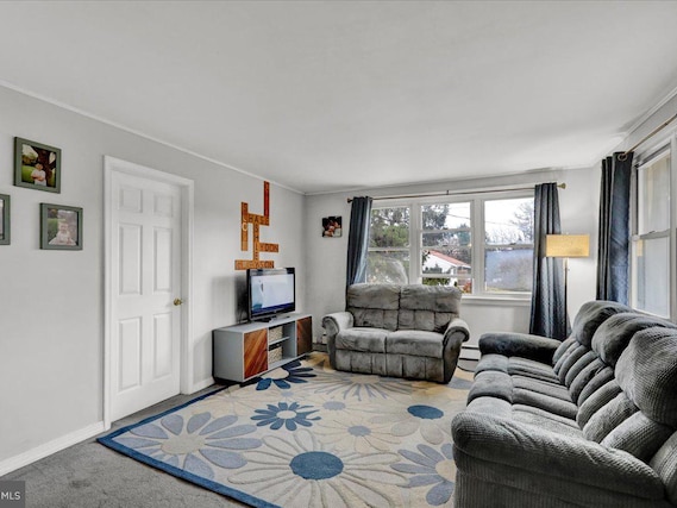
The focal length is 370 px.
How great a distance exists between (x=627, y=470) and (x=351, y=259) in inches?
170

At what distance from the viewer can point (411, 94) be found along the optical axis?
2540 millimetres

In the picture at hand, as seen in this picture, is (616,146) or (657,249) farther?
(616,146)

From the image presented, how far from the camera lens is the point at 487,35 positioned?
6.15 feet

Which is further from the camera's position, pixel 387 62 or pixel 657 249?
pixel 657 249

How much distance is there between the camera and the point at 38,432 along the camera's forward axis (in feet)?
7.92

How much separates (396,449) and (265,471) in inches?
36.4

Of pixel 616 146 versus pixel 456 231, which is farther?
pixel 456 231

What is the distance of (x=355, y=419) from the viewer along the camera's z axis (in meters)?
3.12

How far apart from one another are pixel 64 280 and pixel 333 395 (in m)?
2.51

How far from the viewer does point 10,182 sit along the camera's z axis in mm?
2298

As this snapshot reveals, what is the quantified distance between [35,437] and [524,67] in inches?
152

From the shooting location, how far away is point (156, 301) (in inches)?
137

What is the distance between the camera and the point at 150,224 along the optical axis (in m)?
3.42

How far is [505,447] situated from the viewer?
1.54 metres

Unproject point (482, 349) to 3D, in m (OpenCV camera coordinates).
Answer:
(1.36, 0.90, 3.58)

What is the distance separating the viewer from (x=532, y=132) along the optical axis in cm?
338

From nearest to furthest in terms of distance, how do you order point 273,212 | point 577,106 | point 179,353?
1. point 577,106
2. point 179,353
3. point 273,212

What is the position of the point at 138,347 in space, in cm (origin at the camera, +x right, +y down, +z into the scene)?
(-181, 85, 329)

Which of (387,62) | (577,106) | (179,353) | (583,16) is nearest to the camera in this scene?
(583,16)

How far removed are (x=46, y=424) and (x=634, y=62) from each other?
4328 mm

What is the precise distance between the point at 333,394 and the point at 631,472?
2.61 meters

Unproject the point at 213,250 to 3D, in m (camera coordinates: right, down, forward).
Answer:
(-1.39, -0.04, 4.08)
